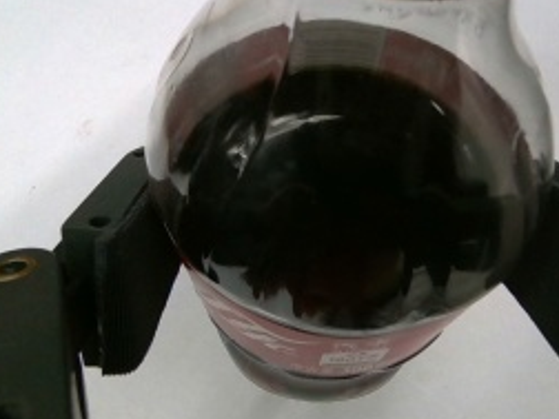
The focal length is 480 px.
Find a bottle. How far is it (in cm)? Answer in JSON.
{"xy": [351, 138], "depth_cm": 6.2}
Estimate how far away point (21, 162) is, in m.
0.248
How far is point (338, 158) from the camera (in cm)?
6.3
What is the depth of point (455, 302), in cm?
7.5
